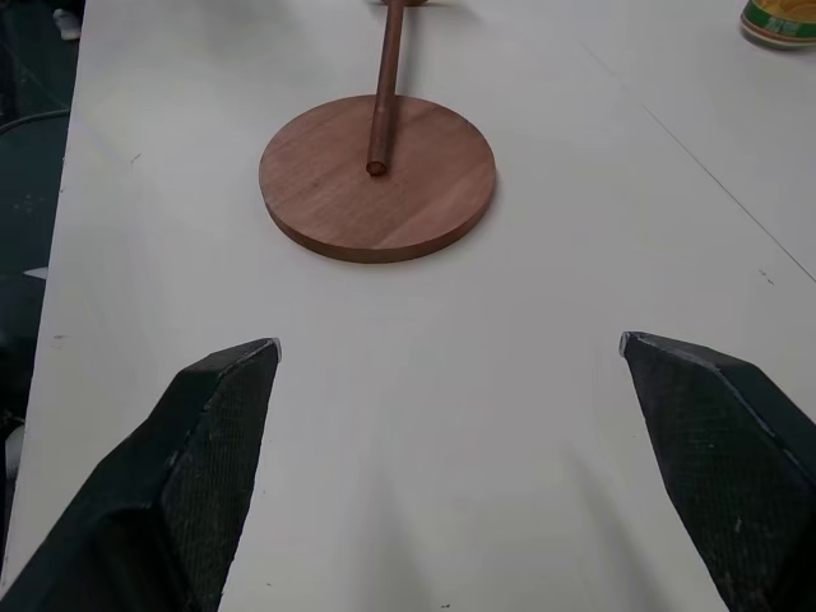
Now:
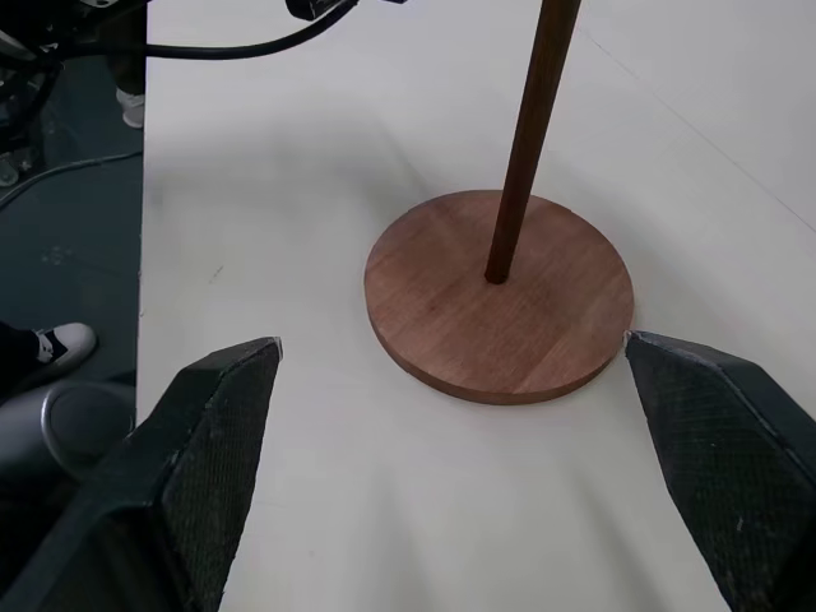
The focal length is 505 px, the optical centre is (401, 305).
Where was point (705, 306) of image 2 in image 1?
[560, 191]
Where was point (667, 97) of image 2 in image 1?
[571, 24]
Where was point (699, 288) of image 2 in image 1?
[558, 177]
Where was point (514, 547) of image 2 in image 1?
[352, 361]
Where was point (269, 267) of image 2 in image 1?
[180, 155]
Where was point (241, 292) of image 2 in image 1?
[152, 174]
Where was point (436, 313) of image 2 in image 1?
[318, 188]
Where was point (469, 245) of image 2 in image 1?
[358, 137]
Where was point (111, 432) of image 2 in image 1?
hidden
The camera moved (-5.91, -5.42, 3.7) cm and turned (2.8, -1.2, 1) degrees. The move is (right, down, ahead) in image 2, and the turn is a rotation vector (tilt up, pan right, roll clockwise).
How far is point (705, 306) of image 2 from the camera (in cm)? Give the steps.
Same point in image 1: (560, 191)
Lens distortion: small
Without the rotation = (560, 191) rotated by (-2.8, 1.2, -1) degrees = (568, 213)
Disparity in x = 568 − 705 = -137 px
Pixels from centre = 568 − 401 = 167 px
Depth = (focal length × move right − pixels from centre × move ahead) ÷ disparity = (505 × (-5.91) − 167 × 3.7) ÷ (-137) = (-2984.55 − 617.9) ÷ (-137) = -3602.45 ÷ (-137) = 26.3 cm
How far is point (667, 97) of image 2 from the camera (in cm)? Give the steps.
Same point in image 1: (571, 24)
Lens distortion: small
Without the rotation = (571, 24) rotated by (-2.8, 1.2, -1) degrees = (574, 51)
Disparity in x = 574 − 667 = -93 px
Pixels from centre = 574 − 401 = 173 px
Depth = (focal length × move right − pixels from centre × move ahead) ÷ disparity = (505 × (-5.91) − 173 × 3.7) ÷ (-93) = (-2984.55 − 640.1) ÷ (-93) = -3624.65 ÷ (-93) = 39.0 cm
